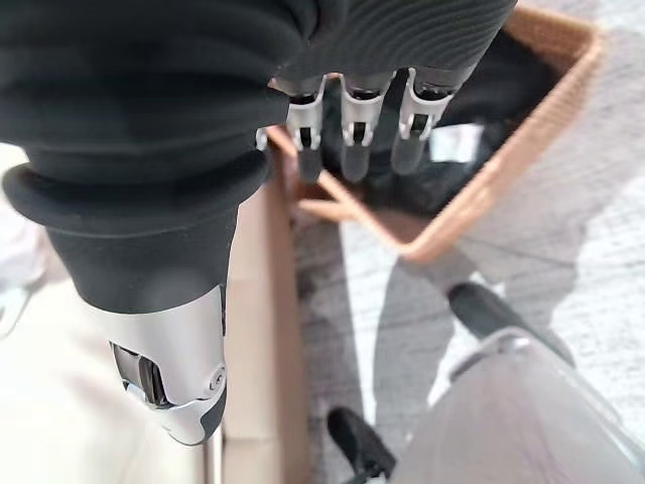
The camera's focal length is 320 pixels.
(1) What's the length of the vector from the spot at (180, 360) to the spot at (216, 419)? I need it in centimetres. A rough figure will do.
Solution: About 3 centimetres
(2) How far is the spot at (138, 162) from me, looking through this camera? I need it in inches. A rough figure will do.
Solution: About 2 inches
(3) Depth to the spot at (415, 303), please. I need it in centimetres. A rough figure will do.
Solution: About 58 centimetres
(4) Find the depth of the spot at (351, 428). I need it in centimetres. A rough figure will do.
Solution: About 58 centimetres
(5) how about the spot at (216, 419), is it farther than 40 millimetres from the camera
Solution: Yep
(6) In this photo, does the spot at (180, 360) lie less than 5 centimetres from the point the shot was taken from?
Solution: Nope
